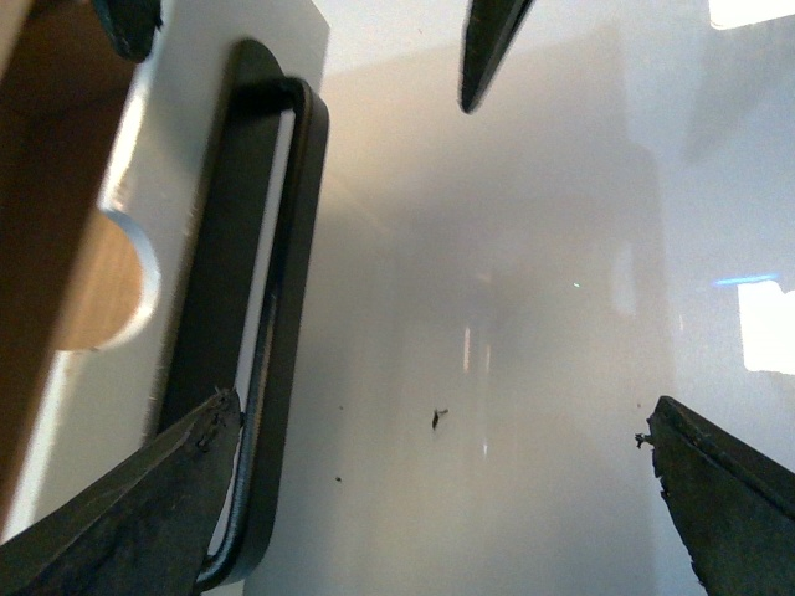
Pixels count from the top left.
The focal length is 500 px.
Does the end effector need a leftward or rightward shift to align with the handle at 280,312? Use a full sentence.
From the hand's current position, the handle at 280,312 is to the left.
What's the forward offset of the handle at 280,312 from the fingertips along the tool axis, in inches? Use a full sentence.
The handle at 280,312 lies ahead of the gripper tips, along the gripper axis, by 2.3 in.
